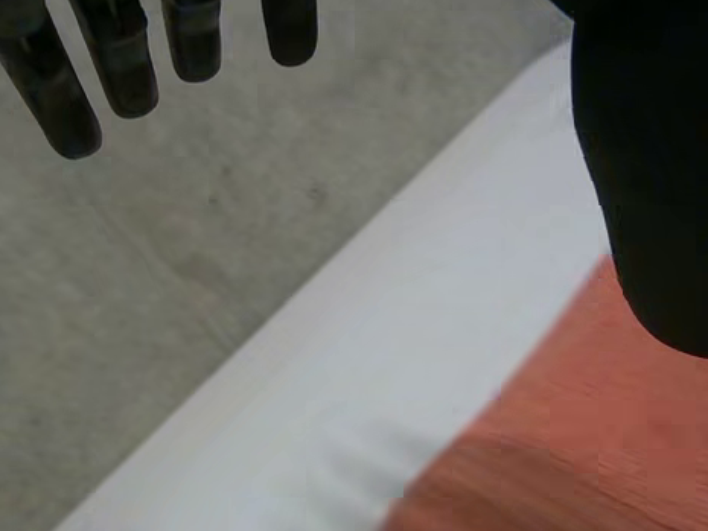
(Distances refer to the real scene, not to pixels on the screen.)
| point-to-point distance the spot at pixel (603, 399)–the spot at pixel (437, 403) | 9.8 cm |
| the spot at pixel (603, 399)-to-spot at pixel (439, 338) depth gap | 13.5 cm |
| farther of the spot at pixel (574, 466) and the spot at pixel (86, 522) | the spot at pixel (86, 522) |
